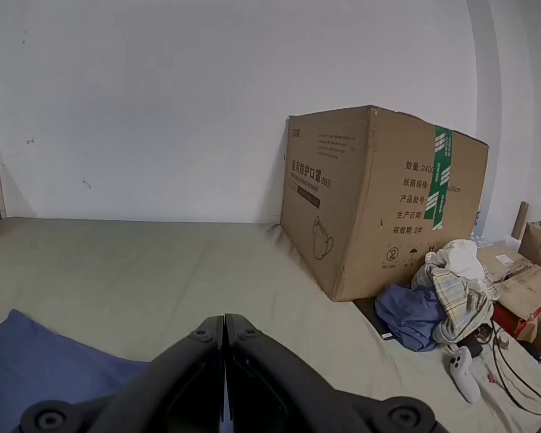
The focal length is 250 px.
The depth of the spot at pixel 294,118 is 39.2in.
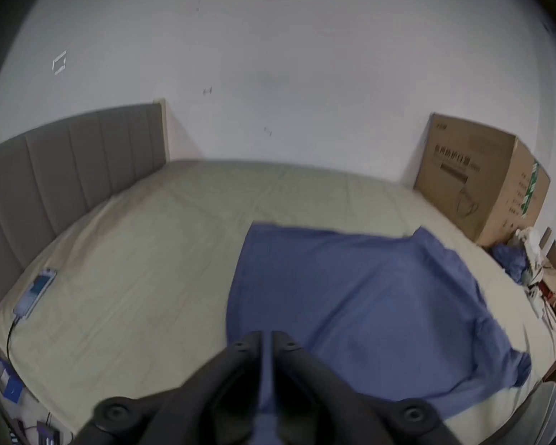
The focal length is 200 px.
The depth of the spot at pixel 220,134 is 40.9in.
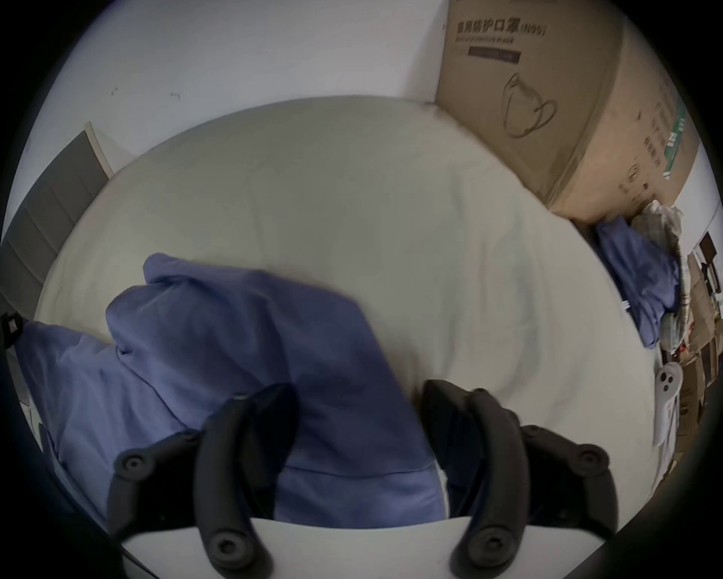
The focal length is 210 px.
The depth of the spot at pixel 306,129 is 10.3in.
